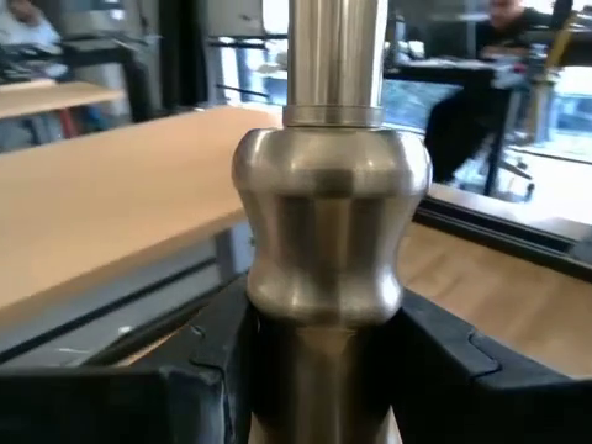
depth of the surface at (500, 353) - 7 cm
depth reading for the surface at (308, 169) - 7 cm
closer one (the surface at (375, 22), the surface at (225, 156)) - The surface at (375, 22)
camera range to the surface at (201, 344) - 7 cm
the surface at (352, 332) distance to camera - 8 cm
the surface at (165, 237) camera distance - 57 cm
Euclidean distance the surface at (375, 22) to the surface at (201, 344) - 6 cm
